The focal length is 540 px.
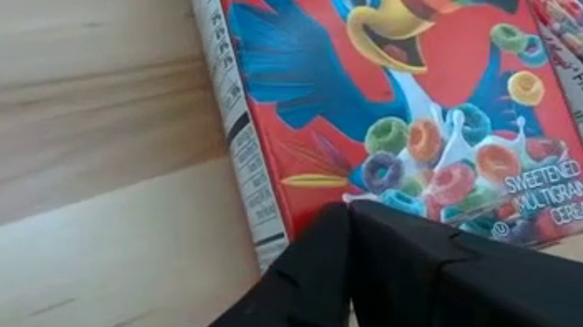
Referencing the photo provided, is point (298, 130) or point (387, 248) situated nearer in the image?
point (387, 248)

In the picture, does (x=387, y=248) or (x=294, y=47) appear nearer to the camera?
(x=387, y=248)

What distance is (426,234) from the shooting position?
0.246 ft

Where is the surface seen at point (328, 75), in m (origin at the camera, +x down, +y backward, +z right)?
(-0.017, -0.106, 0.007)

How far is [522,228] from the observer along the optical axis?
0.107 m

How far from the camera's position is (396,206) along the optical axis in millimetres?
102

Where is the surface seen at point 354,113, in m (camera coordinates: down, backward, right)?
(-0.010, -0.105, 0.012)

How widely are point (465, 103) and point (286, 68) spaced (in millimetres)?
39

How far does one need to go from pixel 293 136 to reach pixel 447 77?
37mm

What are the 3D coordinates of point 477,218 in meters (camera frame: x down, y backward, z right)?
(0.011, -0.105, 0.036)

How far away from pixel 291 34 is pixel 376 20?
19mm

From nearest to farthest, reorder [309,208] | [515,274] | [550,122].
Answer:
[515,274], [309,208], [550,122]

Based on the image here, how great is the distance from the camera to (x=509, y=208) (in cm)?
10.8

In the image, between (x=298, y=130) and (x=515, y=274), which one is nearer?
(x=515, y=274)

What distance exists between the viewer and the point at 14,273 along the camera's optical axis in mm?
91

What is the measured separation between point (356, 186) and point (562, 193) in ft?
0.152

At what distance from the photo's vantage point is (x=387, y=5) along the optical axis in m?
0.113

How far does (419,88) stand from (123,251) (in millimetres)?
66

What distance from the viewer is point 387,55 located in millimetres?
110

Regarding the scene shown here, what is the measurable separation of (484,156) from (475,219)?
14mm

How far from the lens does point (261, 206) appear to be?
0.103 m

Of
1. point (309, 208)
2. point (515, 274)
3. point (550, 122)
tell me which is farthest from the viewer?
point (550, 122)

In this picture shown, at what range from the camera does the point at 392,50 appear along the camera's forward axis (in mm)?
111
